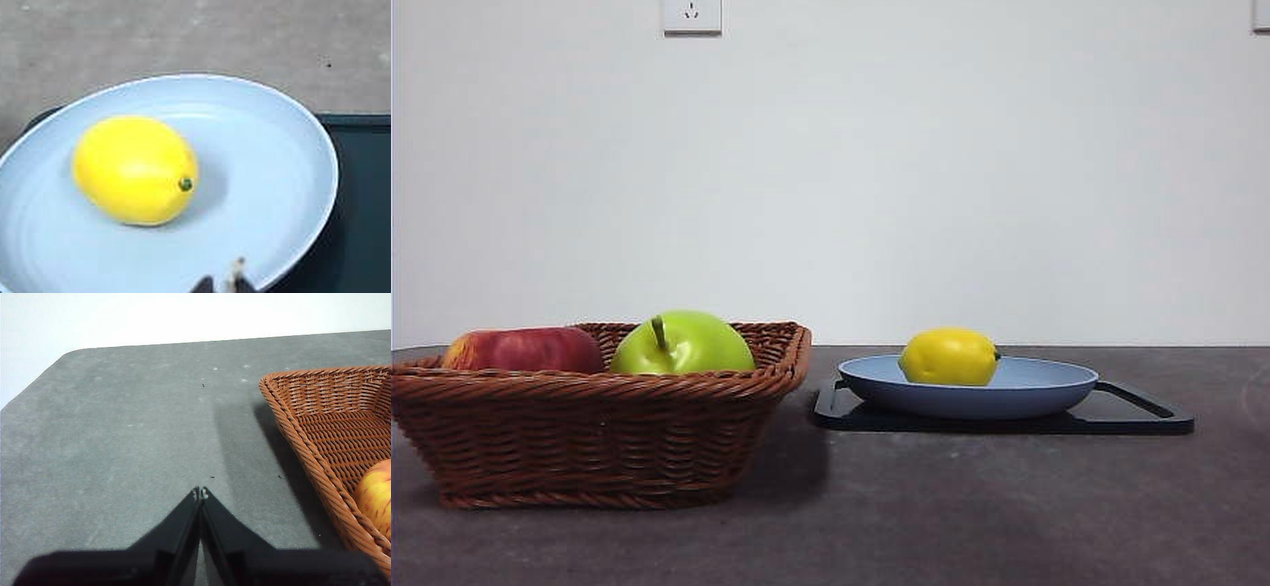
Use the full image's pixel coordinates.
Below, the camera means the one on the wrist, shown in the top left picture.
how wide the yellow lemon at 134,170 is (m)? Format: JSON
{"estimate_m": 0.065}
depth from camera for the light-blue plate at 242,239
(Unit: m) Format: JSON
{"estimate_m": 0.404}
